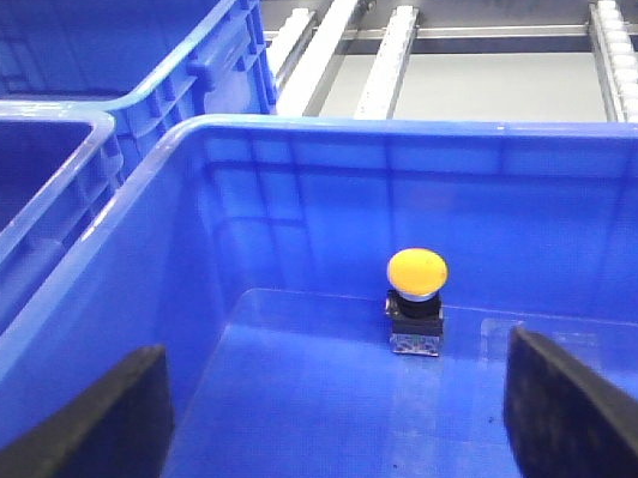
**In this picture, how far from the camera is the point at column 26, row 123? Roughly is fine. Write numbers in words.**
Sixteen inches.

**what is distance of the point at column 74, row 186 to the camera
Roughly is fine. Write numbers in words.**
Fourteen inches.

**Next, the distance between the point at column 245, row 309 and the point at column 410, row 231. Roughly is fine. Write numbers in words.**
Six inches.

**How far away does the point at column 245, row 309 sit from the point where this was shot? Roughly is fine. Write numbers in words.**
Eighteen inches.

